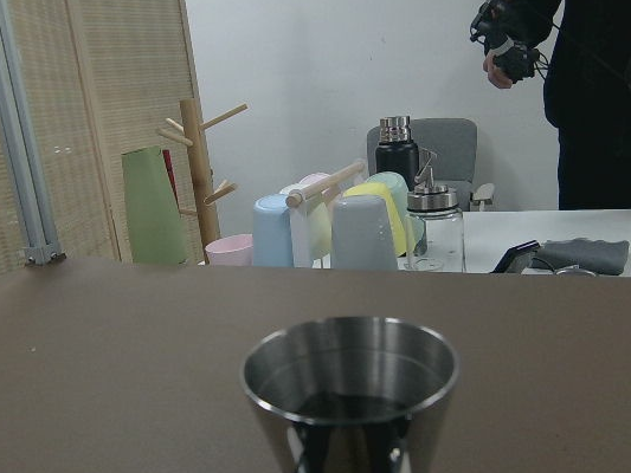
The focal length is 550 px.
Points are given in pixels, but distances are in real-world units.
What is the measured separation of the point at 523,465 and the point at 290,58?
244.2 cm

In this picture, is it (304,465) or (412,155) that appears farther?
(412,155)

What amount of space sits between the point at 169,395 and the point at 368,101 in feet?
7.320

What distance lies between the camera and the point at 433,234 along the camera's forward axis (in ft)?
1.838

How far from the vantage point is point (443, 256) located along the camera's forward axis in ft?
1.848

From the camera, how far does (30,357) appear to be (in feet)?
1.374

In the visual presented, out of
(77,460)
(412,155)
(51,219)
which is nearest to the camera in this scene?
(77,460)

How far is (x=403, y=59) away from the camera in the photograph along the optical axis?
2.339 meters

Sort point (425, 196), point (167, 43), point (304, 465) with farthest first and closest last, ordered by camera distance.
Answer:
point (167, 43)
point (425, 196)
point (304, 465)

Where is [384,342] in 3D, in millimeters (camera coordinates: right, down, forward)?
(18, 28, 145)

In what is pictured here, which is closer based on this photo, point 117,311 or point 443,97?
point 117,311

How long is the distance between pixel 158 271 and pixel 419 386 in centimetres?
51.1

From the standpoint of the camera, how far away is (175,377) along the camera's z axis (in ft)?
1.196

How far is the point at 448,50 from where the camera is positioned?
226.8cm

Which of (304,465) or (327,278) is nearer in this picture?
(304,465)

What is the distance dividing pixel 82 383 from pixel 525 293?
0.338 meters

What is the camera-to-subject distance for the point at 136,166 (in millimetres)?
666

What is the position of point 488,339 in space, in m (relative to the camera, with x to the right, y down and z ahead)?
(0.116, 0.069, 0.374)

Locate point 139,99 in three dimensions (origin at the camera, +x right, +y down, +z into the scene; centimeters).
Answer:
(-54.4, -42.2, 167.5)

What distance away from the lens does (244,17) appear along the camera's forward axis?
8.305ft

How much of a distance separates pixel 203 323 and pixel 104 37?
1378mm

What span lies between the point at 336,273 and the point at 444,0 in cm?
201.0

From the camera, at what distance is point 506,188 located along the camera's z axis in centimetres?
233.0
